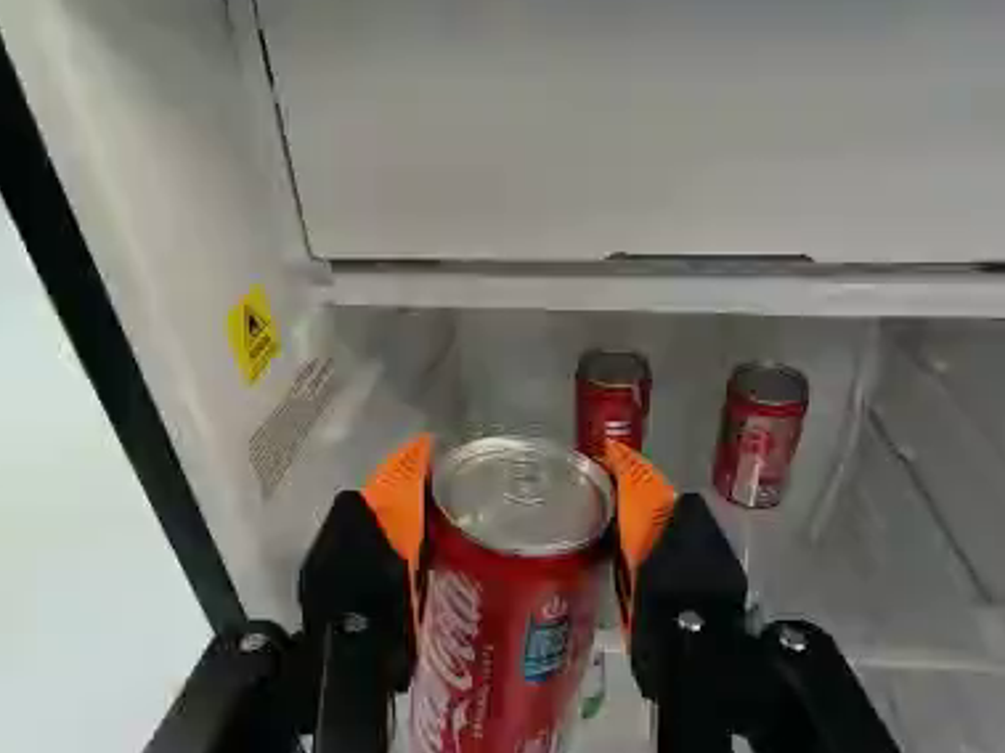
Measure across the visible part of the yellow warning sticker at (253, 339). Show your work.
Physical span ~ 2.9 cm
Edges: (241, 300), (262, 369)
Span in the image = sqrt((262 - 241)**2 + (369 - 300)**2) = 72 px
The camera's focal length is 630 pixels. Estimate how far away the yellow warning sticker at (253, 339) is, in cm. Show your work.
Distance from the camera = focal length * physical span / span in the image = 630 * 2.9 / 72 = 25.4 cm
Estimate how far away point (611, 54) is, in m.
0.219
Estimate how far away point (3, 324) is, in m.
1.627
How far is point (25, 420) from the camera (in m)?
1.277
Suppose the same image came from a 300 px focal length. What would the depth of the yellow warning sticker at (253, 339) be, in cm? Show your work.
Distance from the camera = focal length * physical span / span in the image = 300 * 2.9 / 72 = 12.1 cm
